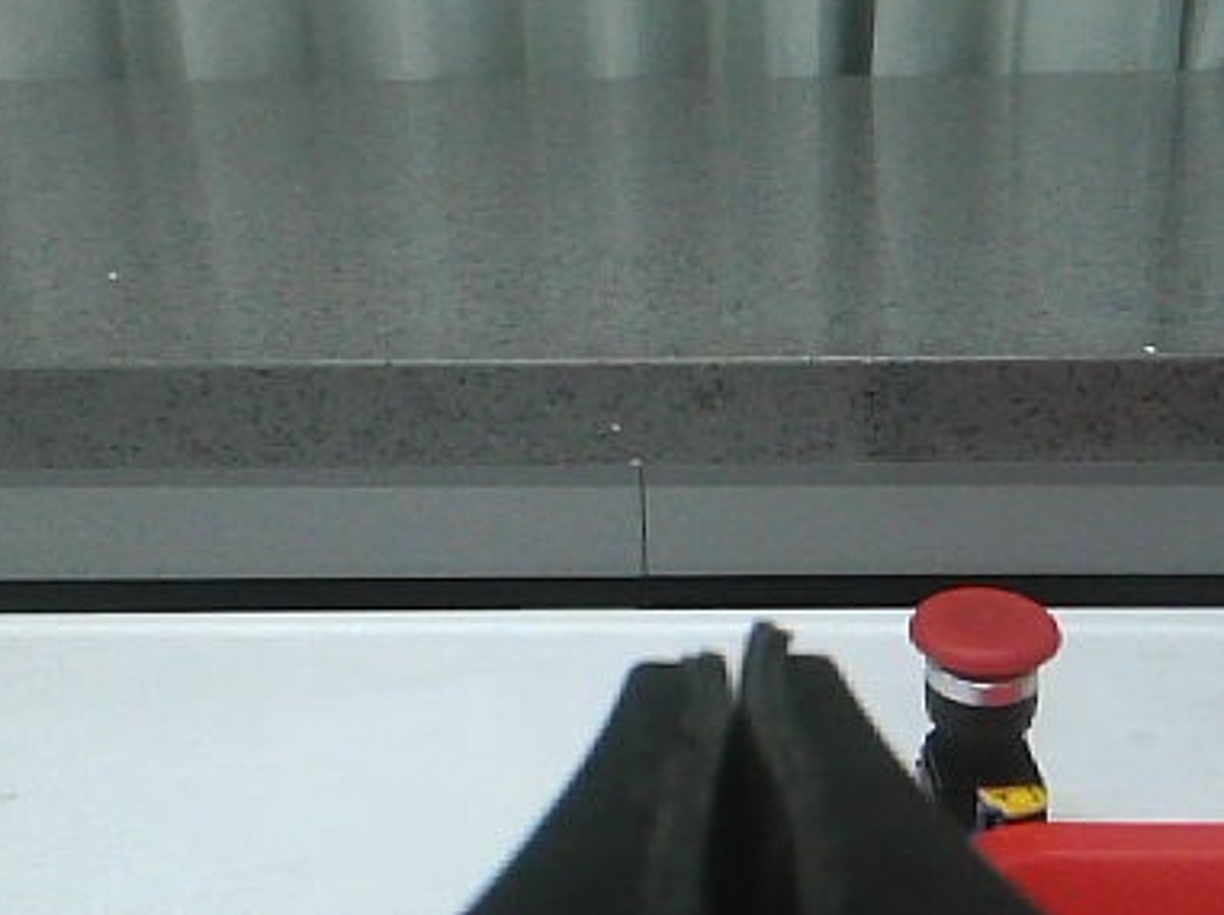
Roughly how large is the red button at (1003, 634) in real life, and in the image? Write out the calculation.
True size: about 3.7 cm
Endpoints: (910, 634), (1058, 634)
Apparent size = 1058 - 910 = 148 px
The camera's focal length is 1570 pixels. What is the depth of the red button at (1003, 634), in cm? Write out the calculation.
Distance from the camera = focal length * true size / apparent size = 1570 * 3.7 / 148 = 39.2 cm
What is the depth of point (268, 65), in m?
1.149
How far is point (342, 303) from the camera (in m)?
0.609
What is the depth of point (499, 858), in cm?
43.9
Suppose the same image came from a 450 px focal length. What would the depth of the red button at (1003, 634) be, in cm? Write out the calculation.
Distance from the camera = focal length * true size / apparent size = 450 * 3.7 / 148 = 11.2 cm
